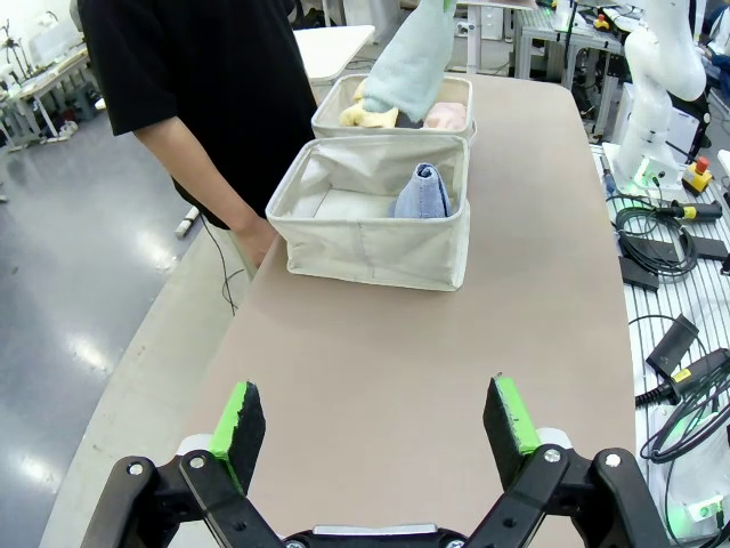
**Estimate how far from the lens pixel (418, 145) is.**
Roughly 65.8 cm.

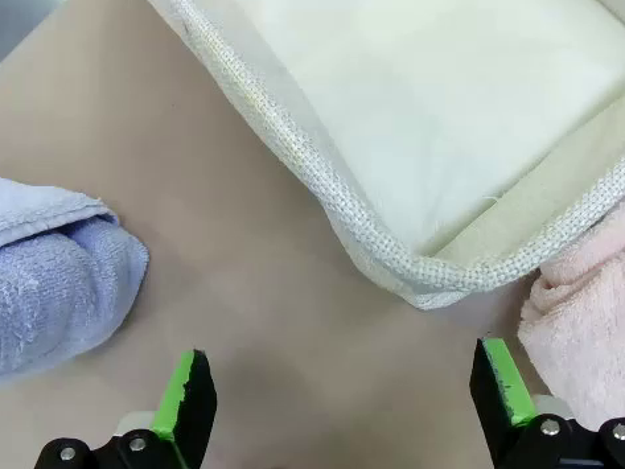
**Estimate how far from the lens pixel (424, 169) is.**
Roughly 23.8 cm.

